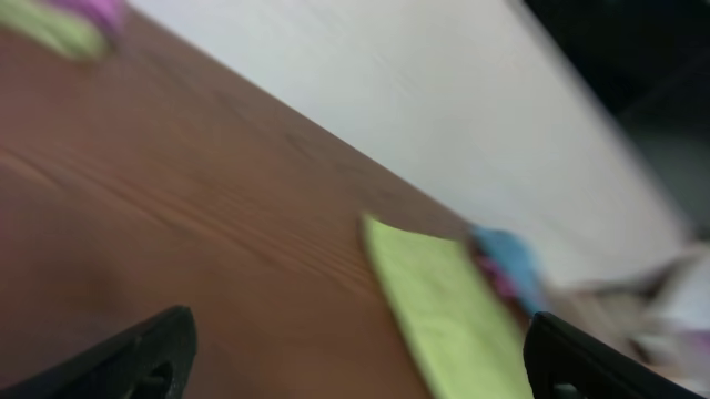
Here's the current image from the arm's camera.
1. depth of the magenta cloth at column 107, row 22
Roughly 35.0cm from the viewpoint.
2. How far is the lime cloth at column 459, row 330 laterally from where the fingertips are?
Just about 14.0cm right.
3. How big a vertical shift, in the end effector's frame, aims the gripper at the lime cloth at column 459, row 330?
Looks like 30.6cm down.
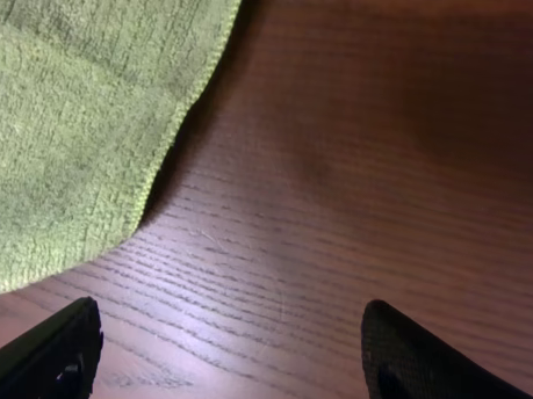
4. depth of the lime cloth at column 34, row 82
Roughly 18.1cm from the viewpoint.
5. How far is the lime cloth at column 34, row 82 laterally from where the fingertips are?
Just about 9.4cm left.
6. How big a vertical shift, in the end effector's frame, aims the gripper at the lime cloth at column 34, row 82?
Looks like 4.4cm up.
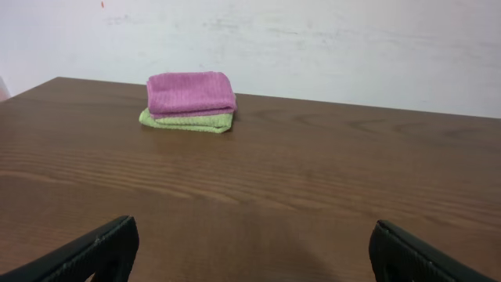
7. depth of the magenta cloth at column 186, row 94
Roughly 46.7cm from the viewpoint.
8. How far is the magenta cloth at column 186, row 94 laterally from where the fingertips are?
Just about 12.0cm left.
